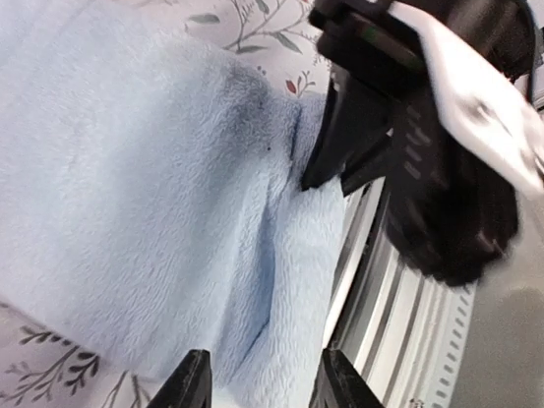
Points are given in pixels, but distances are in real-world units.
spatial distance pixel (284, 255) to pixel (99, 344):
95 millimetres.
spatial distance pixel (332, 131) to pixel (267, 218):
56 millimetres.
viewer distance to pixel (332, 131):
145 millimetres.
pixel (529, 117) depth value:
75 millimetres.
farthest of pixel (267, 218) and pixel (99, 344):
Pixel (267, 218).
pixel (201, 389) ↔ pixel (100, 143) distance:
118 millimetres.
